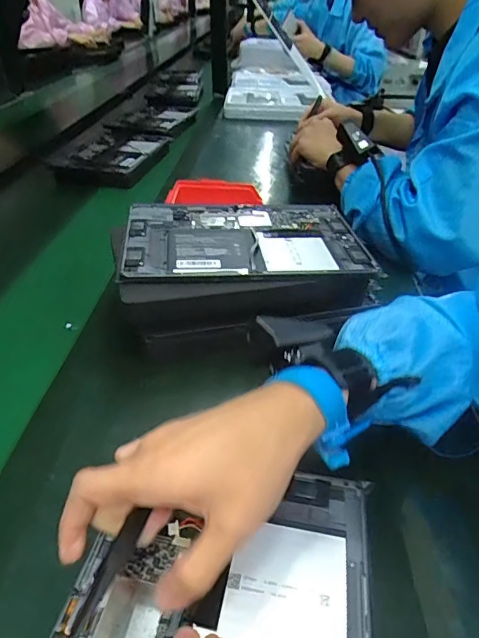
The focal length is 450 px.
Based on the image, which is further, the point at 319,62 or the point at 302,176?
the point at 319,62

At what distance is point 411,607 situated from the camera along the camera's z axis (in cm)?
27.8

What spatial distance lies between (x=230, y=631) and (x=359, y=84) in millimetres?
2636

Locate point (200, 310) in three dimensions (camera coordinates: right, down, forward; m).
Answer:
(-0.038, -0.008, 0.440)

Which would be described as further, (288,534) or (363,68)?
(363,68)

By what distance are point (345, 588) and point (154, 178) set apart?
33.45 inches

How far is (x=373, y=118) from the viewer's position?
39.74 inches

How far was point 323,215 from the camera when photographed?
0.577 meters

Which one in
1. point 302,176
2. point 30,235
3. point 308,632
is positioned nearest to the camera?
point 308,632

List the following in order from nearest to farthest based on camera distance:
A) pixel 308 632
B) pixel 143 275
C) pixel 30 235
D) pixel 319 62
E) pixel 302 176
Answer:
pixel 308 632 → pixel 143 275 → pixel 30 235 → pixel 302 176 → pixel 319 62

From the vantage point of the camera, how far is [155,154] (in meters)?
1.009

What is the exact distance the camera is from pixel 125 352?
1.417ft

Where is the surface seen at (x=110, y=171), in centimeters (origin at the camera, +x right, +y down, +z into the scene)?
(-26.3, -30.0, 92.3)

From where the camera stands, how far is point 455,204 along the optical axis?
1.897 feet

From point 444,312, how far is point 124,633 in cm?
29.7

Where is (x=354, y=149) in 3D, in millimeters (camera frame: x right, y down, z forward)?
(181, -265, 713)

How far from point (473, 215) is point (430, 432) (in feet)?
1.269

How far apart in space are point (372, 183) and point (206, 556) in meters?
0.587

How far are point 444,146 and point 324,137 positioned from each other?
0.250m

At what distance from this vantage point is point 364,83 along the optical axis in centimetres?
239.9

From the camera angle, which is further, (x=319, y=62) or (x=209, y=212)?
(x=319, y=62)

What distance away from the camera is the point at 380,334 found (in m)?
0.313

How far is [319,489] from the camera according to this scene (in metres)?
0.317
